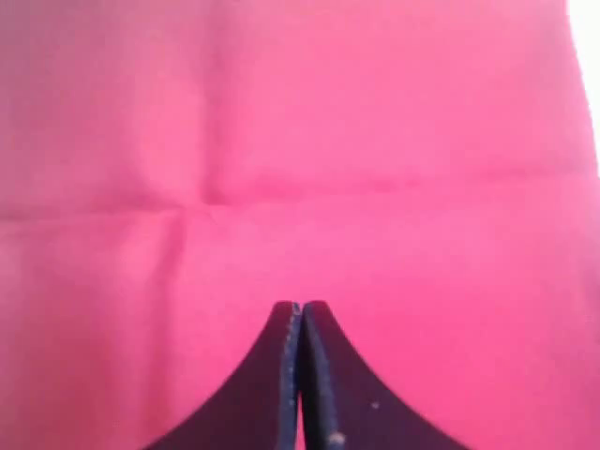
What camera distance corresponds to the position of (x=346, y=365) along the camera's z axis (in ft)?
0.28

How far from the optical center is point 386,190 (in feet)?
0.68

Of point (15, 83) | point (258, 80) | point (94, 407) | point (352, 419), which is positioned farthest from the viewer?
point (258, 80)

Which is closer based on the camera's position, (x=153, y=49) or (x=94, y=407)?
(x=94, y=407)

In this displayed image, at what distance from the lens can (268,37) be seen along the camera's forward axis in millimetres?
216

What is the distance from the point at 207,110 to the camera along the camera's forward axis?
198 millimetres

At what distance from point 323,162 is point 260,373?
0.13 m

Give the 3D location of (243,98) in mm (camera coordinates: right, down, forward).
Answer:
(-24, -47, 202)

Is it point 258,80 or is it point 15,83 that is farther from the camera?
point 258,80

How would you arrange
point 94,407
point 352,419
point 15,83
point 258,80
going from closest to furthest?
point 352,419 → point 94,407 → point 15,83 → point 258,80

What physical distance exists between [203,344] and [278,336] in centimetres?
8.2

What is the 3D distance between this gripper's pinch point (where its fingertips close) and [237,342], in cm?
5.9

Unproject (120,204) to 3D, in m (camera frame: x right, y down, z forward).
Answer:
(-0.068, -0.001, 0.179)

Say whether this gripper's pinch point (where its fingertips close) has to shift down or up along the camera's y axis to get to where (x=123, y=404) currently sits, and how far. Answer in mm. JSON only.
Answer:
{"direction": "down", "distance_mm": 33}

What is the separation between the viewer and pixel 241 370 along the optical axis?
0.273 ft

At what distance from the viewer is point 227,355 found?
6.66 inches

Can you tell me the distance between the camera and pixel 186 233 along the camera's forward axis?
18.1 cm

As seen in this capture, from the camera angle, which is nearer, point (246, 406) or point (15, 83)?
point (246, 406)

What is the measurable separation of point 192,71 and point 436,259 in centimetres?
13.3

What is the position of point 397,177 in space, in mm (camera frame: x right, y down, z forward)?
(45, -13, 209)

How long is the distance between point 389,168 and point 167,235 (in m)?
0.10

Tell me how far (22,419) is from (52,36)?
14.4cm

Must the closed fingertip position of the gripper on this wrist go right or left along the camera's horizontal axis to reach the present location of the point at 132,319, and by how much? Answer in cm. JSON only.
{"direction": "left", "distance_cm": 6.0}

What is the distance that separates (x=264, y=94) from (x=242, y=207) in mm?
54

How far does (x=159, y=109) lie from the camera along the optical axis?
19.3 cm

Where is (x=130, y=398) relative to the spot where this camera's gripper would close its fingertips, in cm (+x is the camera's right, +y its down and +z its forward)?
(-5.8, 3.1, 3.8)

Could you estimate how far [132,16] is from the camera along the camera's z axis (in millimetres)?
202
